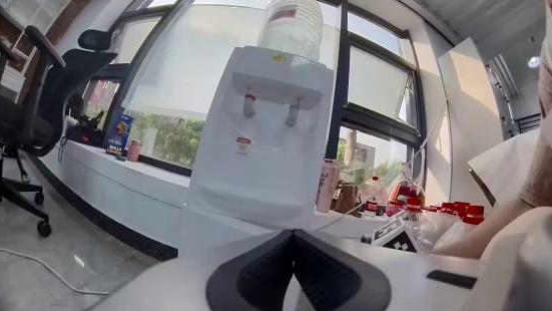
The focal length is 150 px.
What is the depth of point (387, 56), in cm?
120.5
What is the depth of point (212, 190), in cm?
29.8
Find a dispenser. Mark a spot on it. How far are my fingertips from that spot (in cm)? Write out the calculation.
Where the fingertips would meet: pixel (301, 228), depth: about 11.0 cm
Dispenser: pixel (262, 134), depth: about 37.2 cm
Forward = object depth - fingertip depth = 37.2 - 11.0 = 26.2 cm
Right of the fingertips: about -7.7 cm
Down from the fingertips: about -11.2 cm
Total distance = sqrt(forward^2 + right^2 + down^2) = sqrt(26.2^2 + (-7.7)^2 + (-11.2)^2) = 29.5 cm
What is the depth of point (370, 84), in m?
1.177
